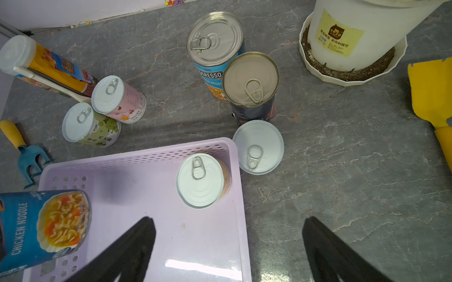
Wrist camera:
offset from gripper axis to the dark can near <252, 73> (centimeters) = right: 3, up: 6
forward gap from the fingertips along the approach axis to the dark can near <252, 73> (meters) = 0.16
